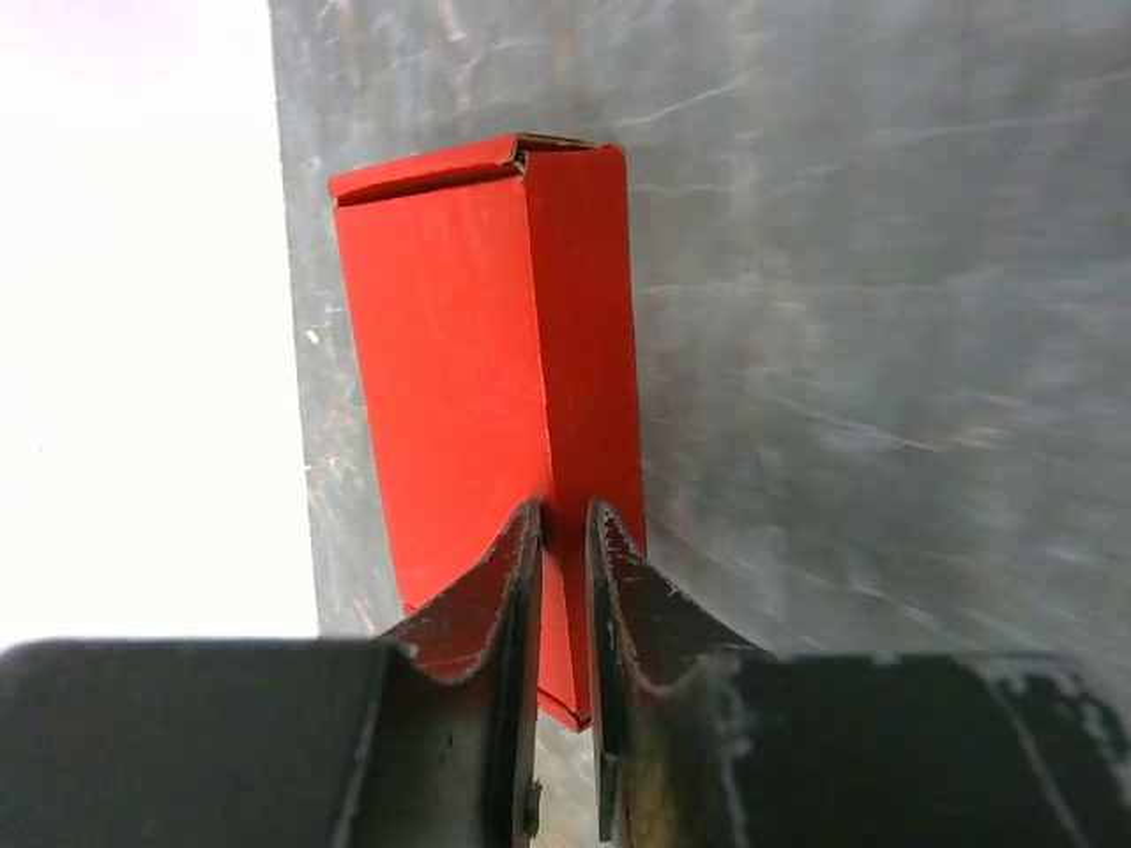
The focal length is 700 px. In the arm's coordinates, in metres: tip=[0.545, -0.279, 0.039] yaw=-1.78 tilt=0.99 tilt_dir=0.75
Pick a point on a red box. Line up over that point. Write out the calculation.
Red box: at (485, 248)
Where the gripper would land: (565, 516)
Error right in the image ≈ -0.015 m
Error up in the image ≈ 0.055 m
Image right, in the arm's axes = (cos(yaw), sin(yaw)) = (cos(-1.78), sin(-1.78)) = (-0.208, -0.978)
Image up, in the arm's axes = (-sin(yaw), cos(yaw)) = (0.978, -0.208)
Move = error right × image right + error up × image up = -0.015 × (-0.208, -0.978) + 0.055 × (0.978, -0.208) = (0.057, 0.003) m
Target = tip + move = (0.545, -0.279) + (0.057, 0.003) = (0.602, -0.276) m
Distance to move = √(0.057² + 0.003²) = 0.057 m
Lined up before the move (within 0.02 m)? 0.057 ≥ 0.02, so no
